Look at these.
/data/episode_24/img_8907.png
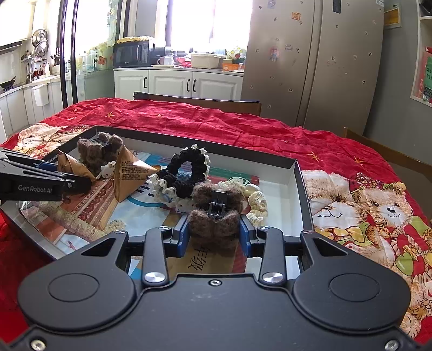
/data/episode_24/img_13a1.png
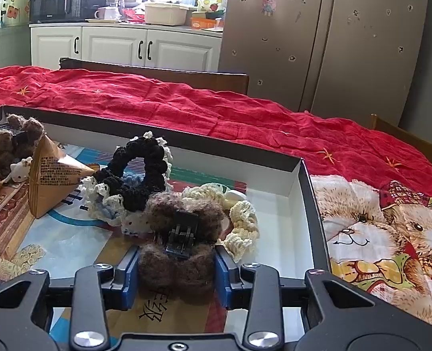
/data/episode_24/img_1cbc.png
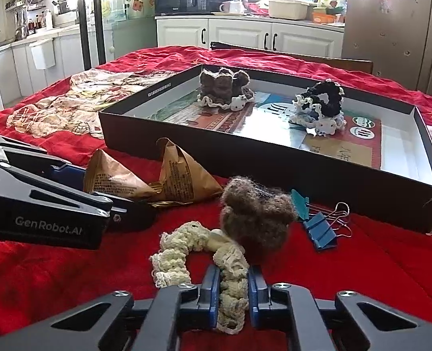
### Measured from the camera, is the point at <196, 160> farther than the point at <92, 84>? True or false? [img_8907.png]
False

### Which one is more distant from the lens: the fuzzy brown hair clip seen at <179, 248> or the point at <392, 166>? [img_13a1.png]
The point at <392, 166>

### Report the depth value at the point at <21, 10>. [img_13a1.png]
155.8 cm

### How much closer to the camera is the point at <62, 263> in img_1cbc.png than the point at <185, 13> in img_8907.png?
152.7 cm

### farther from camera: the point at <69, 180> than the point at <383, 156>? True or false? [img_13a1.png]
False

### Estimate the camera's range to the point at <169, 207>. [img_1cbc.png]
21.8 cm

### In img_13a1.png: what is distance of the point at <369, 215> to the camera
26.6 cm

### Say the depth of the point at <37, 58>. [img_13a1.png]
169.8 cm

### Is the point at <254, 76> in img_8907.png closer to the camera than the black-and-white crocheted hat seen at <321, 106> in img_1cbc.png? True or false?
False

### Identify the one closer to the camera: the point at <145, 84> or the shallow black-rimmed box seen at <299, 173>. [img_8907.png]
The shallow black-rimmed box seen at <299, 173>

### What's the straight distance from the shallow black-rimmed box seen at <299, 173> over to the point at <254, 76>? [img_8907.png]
112.2 cm

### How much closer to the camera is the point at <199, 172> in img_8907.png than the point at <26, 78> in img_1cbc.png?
268.5 cm

